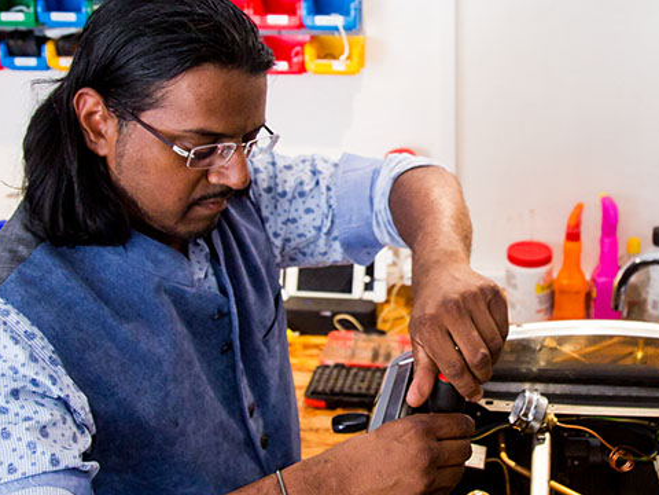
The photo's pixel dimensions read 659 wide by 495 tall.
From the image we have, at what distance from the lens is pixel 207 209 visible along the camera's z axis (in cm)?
137

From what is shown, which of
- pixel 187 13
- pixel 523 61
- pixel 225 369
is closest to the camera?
pixel 187 13

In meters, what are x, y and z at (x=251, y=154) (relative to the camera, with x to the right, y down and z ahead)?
(-0.13, -0.16, 1.55)

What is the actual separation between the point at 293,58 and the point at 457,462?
78.2 inches

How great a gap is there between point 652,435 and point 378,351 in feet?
4.09

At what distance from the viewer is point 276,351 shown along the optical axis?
167 cm

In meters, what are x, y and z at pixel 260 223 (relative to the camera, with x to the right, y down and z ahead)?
(-0.12, -0.05, 1.67)

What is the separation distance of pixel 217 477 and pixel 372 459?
0.44 meters

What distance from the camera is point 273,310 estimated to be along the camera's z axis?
167 cm

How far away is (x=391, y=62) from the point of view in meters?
2.93

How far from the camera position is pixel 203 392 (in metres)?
1.44

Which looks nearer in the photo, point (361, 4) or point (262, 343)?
point (262, 343)

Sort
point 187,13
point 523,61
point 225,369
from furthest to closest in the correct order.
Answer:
1. point 523,61
2. point 225,369
3. point 187,13

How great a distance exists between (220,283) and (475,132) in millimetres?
1646

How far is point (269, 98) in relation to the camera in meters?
3.09

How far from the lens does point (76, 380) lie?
4.26ft

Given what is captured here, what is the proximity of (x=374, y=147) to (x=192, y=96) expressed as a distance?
1837 mm

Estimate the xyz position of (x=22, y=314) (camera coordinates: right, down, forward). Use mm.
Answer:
(-392, 85, 1228)

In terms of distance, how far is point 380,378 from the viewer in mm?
2526

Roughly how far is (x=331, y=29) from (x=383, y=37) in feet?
0.68

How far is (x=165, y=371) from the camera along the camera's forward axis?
138 cm

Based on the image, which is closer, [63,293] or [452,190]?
[63,293]

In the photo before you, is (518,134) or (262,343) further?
(518,134)
